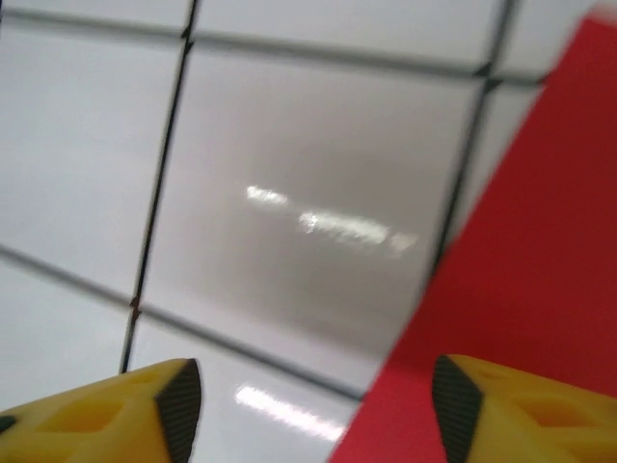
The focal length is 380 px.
From the lens, the point at [245, 413] is about 131 millimetres away.
Checking the point at [469, 100] against the point at [96, 119], the farther from the camera turns out to be the point at [96, 119].
In the comparison between the point at [103, 209] and the point at [474, 232], the closer to the camera is the point at [474, 232].
